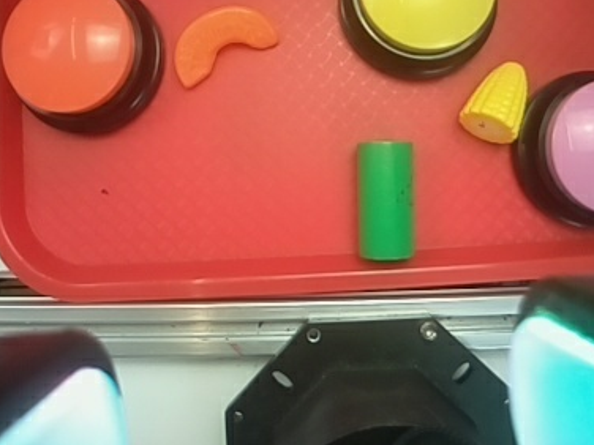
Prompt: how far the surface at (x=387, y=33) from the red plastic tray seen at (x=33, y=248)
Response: approximately 226 millimetres

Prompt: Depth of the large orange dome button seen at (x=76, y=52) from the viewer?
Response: approximately 266 millimetres

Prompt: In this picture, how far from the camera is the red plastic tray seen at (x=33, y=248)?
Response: approximately 295 millimetres

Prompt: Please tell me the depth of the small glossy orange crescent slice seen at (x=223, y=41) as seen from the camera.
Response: approximately 285 millimetres

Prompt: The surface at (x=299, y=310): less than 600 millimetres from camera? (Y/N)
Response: Y

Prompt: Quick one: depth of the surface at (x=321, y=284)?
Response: approximately 288 millimetres

